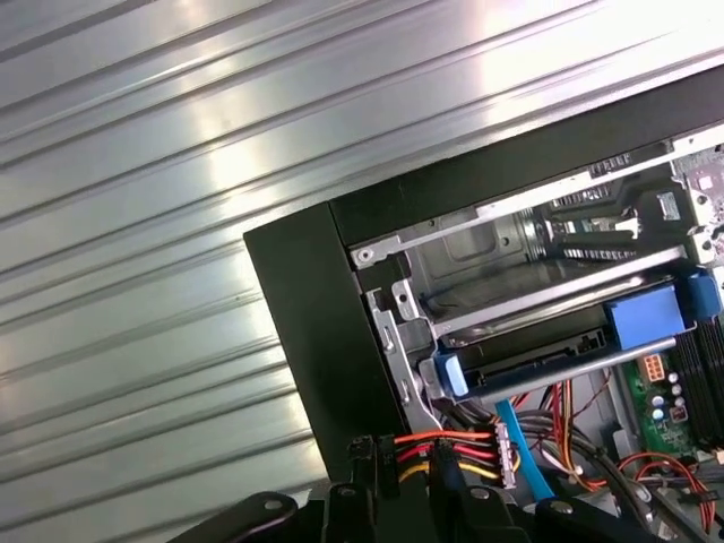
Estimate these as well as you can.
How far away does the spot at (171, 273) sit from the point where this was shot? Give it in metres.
roughly 0.353 metres
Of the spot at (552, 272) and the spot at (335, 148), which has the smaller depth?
the spot at (552, 272)
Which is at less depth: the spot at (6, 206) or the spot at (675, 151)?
the spot at (675, 151)
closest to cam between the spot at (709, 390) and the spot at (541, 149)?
the spot at (541, 149)
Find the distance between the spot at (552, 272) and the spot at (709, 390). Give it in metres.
roughly 0.194 metres
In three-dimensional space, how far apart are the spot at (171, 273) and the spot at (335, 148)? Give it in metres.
roughly 0.162 metres
